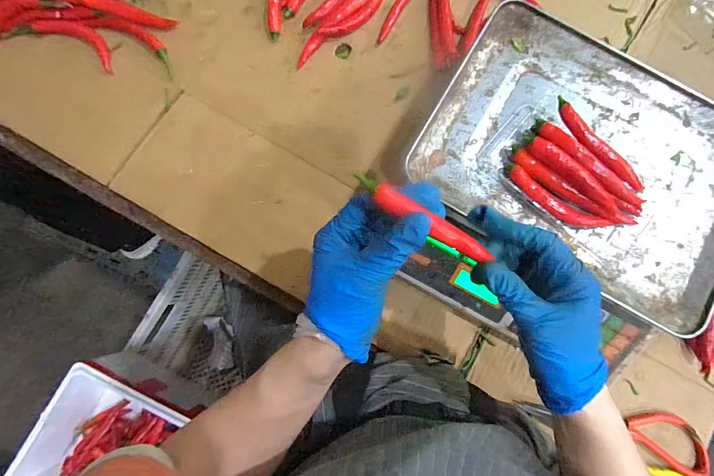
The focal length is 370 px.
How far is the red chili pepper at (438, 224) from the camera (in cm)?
25.1
